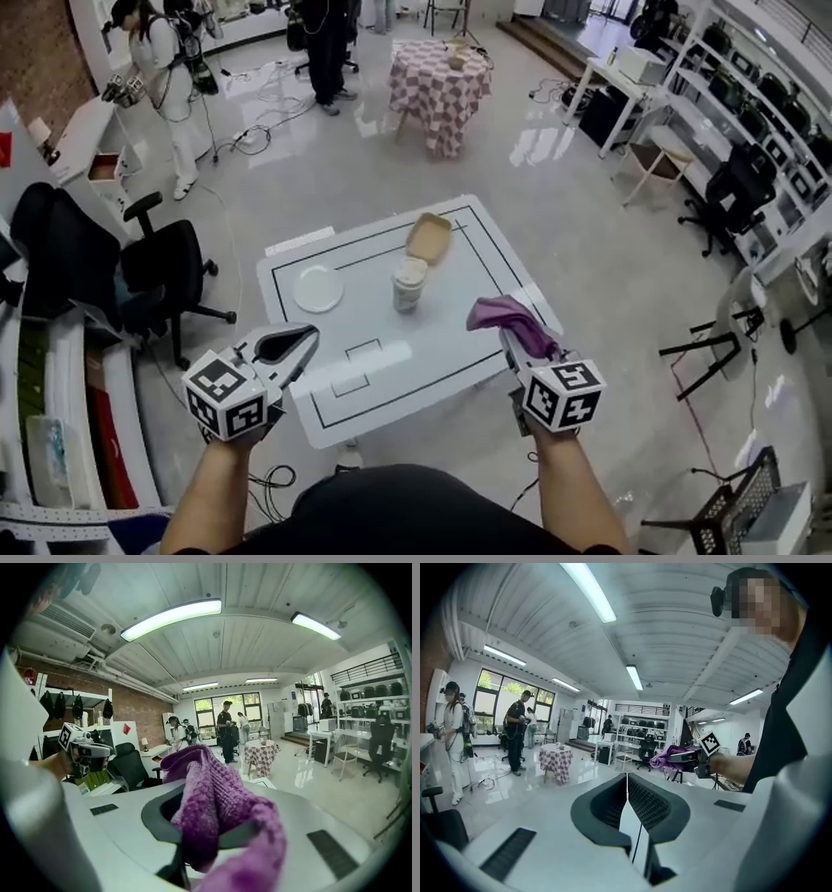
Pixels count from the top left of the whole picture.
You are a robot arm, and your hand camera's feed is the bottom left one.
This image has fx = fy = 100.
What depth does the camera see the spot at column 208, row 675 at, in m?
3.10
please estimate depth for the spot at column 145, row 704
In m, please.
3.08
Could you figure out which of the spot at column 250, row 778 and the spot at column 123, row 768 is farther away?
spot at column 250, row 778
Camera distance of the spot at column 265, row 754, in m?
1.70
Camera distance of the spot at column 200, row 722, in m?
5.53
